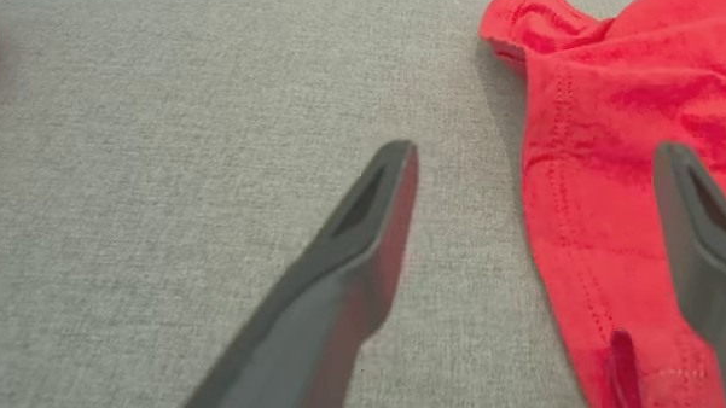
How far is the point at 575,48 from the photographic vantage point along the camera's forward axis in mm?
252

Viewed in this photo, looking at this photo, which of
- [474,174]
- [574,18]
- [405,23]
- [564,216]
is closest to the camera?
[564,216]

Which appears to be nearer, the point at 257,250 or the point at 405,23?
the point at 257,250

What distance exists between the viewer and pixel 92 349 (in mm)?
186

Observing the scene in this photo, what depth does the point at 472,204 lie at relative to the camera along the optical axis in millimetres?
213

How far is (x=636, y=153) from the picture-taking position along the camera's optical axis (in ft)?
0.692

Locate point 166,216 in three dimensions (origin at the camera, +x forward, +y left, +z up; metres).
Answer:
(0.216, 0.062, -0.003)

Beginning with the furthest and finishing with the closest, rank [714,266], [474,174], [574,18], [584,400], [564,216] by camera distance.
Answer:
[574,18], [474,174], [564,216], [584,400], [714,266]

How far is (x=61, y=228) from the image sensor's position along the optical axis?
0.214 meters

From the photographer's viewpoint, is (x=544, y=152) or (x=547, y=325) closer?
(x=547, y=325)

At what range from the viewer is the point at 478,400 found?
168 millimetres

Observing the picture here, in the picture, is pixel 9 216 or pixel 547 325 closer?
pixel 547 325

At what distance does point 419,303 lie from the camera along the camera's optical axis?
7.39 inches

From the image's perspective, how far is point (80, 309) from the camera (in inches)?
7.65

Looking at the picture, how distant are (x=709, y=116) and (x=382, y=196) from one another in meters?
0.185

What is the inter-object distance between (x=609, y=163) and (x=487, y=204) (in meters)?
0.050

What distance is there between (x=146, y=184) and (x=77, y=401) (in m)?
0.076

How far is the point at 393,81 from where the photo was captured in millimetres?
265

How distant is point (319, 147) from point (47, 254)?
0.295ft

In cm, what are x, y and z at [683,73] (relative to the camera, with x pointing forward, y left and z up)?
(21.7, -13.0, 5.3)

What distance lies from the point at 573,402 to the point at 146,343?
120 millimetres

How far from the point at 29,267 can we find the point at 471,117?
0.517 feet

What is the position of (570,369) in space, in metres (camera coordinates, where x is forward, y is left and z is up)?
(0.170, -0.060, -0.049)
